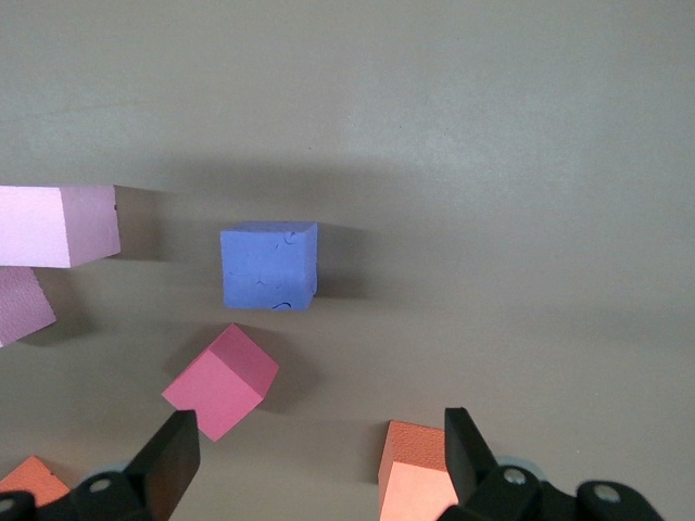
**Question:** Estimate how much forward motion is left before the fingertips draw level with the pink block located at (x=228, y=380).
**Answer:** 16.0 centimetres

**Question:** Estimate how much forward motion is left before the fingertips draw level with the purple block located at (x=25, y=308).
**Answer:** 20.0 centimetres

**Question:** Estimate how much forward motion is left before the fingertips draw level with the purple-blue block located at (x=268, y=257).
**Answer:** 14.7 centimetres

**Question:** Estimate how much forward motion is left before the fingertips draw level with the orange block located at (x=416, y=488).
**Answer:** 16.0 centimetres

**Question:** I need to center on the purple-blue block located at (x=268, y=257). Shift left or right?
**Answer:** Left

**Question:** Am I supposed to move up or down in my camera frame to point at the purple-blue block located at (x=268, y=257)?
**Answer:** Up

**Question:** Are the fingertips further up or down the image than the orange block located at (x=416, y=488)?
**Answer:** Up

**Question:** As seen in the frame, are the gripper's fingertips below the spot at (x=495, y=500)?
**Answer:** No

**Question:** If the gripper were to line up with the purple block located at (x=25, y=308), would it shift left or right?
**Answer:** Left

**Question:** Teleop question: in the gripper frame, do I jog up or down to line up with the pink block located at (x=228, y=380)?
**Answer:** Down

